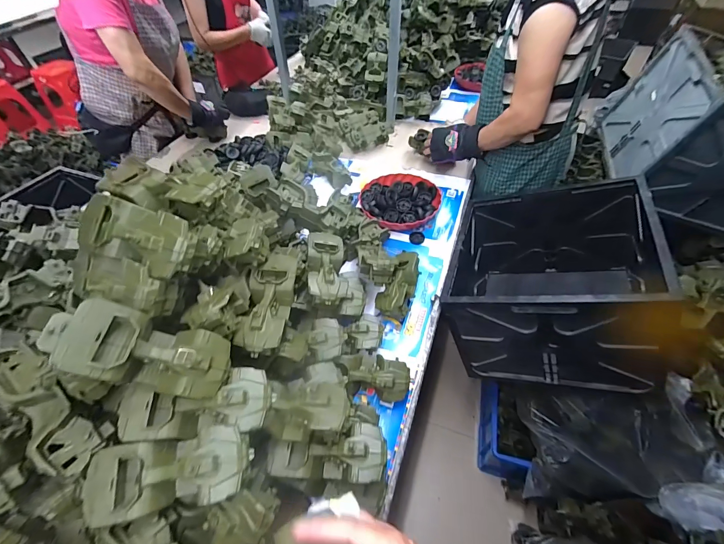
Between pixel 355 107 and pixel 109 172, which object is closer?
pixel 109 172

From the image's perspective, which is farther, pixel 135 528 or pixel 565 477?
pixel 565 477

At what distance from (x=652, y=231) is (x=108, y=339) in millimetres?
987

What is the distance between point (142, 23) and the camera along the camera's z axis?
3.455 feet

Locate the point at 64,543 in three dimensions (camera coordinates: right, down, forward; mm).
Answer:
(-410, 373, 459)

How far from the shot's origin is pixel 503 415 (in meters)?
1.09

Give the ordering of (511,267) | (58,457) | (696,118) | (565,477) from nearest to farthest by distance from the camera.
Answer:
1. (58,457)
2. (696,118)
3. (565,477)
4. (511,267)

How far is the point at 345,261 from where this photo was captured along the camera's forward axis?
902 millimetres

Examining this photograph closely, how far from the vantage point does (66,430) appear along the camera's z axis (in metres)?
0.39

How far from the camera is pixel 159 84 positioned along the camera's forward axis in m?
1.09

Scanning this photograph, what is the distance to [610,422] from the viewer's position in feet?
2.76

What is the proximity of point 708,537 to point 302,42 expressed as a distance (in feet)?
7.53

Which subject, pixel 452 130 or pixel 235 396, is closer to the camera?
pixel 235 396

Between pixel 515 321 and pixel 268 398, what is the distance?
56.6 cm

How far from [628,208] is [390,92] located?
2.792ft

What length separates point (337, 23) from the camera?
64.37 inches

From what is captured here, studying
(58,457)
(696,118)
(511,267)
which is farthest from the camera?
(511,267)

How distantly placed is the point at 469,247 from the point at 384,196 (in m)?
0.31

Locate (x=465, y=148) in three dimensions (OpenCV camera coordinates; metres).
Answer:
(0.322, -0.382, 1.033)

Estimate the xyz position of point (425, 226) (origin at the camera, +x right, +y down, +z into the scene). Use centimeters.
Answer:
(18.8, -13.6, 98.6)

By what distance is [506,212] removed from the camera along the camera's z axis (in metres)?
1.05

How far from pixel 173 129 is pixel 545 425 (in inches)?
66.20

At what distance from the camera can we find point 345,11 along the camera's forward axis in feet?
5.32
